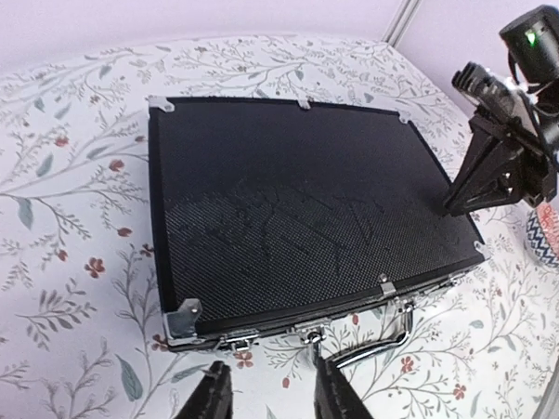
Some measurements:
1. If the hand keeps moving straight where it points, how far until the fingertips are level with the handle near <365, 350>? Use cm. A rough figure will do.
About 10 centimeters along the axis.
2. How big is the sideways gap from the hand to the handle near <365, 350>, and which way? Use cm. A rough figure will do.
Should be 8 centimeters right.
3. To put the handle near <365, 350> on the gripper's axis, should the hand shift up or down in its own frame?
Shift down.
